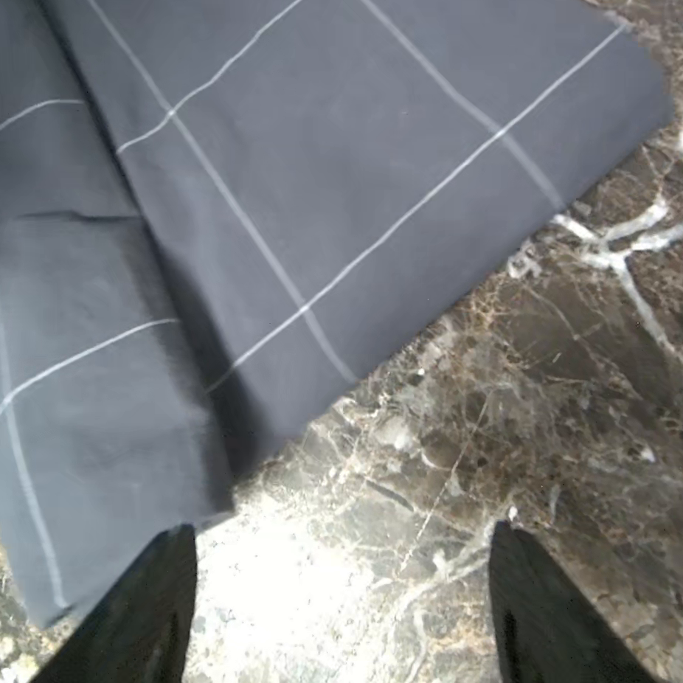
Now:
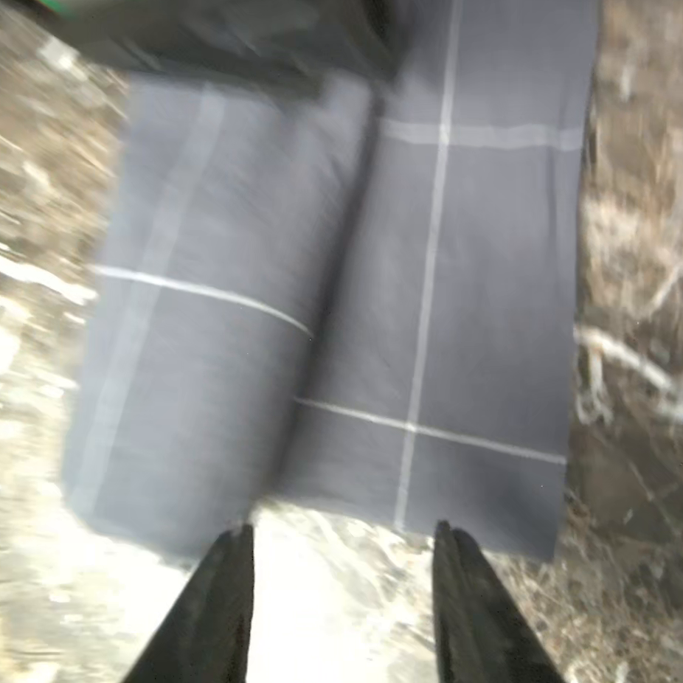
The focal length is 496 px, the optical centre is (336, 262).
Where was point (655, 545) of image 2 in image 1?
[581, 380]
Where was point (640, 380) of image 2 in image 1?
[565, 234]
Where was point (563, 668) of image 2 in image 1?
[502, 496]
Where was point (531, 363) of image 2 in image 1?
[465, 229]
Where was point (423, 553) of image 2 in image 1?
[375, 411]
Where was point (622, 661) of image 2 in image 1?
[555, 484]
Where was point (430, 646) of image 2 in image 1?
[381, 491]
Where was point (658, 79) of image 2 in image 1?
out of view
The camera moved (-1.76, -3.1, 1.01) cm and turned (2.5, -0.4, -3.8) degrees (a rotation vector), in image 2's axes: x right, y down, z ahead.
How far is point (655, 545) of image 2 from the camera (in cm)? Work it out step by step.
In image 1: (581, 380)
Lens distortion: small, but non-square pixels can throw off triangulation
Estimated depth ≈ 14.6 cm
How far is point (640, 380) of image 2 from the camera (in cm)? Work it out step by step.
In image 1: (565, 234)
Lens distortion: small, but non-square pixels can throw off triangulation
Estimated depth ≈ 15.6 cm
